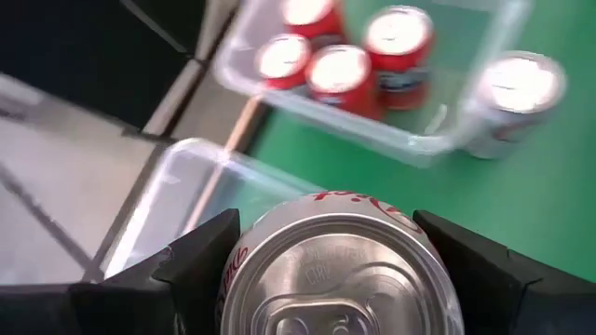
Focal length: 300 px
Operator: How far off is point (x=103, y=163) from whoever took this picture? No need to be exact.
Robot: It's roughly 173 centimetres from the lens.
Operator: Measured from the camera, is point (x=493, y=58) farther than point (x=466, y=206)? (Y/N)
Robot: N
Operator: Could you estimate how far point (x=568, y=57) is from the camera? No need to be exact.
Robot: It's 34 centimetres away.
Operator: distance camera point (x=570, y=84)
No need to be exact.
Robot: Looks like 33 centimetres.
